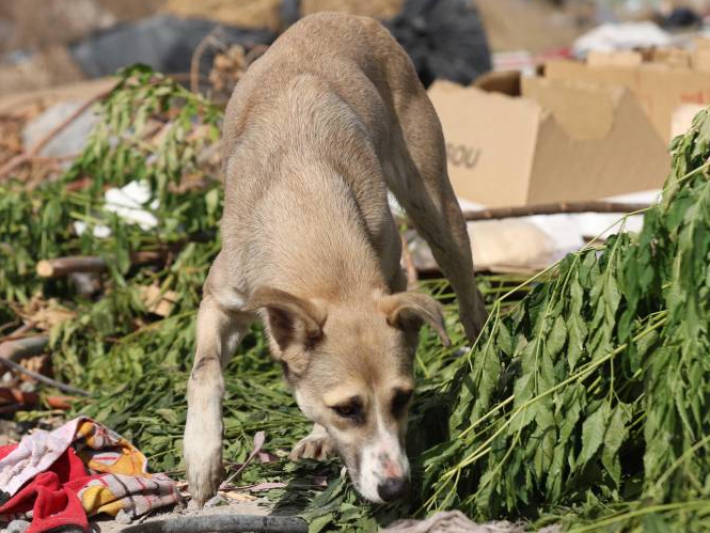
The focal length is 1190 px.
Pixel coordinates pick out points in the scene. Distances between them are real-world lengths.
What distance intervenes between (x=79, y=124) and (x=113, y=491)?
204 inches

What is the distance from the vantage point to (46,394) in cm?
620

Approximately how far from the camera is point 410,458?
4430mm

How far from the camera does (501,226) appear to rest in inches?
273

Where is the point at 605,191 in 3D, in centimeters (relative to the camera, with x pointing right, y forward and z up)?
(163, 779, 49)

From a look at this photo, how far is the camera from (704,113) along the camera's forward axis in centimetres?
413

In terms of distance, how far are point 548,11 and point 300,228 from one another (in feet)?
49.0

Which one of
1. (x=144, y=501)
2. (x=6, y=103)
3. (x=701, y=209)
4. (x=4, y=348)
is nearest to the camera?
(x=701, y=209)

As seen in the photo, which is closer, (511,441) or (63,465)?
(511,441)

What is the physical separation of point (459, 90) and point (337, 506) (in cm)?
422

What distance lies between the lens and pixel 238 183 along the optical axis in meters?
4.87

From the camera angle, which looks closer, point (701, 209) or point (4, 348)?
point (701, 209)

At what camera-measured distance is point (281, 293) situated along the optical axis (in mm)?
3973

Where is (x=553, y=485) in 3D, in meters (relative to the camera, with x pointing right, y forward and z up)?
(0.64, 3.87, -0.70)

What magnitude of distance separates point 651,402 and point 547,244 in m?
3.35

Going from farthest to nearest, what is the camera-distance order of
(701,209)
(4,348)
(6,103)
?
(6,103)
(4,348)
(701,209)

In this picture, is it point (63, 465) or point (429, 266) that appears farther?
point (429, 266)

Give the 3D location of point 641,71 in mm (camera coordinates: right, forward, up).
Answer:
(2032, 8521, 1388)

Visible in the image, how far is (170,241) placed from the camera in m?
6.76

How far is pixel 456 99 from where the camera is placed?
25.8 ft

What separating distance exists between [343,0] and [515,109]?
5.33m

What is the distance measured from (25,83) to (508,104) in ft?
34.4

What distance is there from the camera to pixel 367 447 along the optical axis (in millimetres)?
4119
